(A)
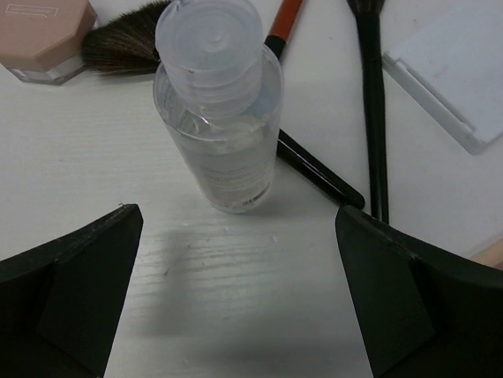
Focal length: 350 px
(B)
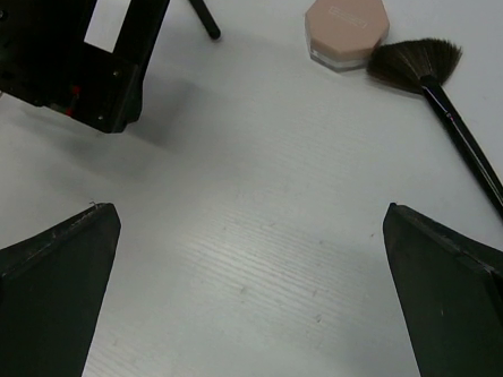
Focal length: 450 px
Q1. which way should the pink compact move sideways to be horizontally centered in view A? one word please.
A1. Right

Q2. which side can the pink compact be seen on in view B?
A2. Right

